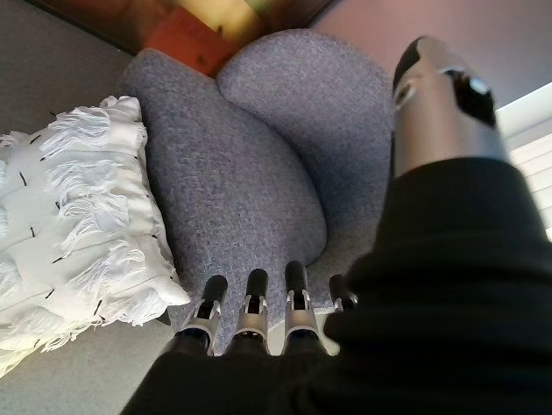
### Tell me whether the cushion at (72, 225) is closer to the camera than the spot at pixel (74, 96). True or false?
True

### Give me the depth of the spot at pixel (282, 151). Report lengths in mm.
788 millimeters

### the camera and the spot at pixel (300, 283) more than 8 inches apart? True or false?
False

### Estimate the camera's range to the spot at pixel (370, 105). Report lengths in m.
0.806 meters

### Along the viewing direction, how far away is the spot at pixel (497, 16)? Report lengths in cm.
77.8 centimeters

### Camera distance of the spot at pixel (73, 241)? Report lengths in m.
0.357 meters

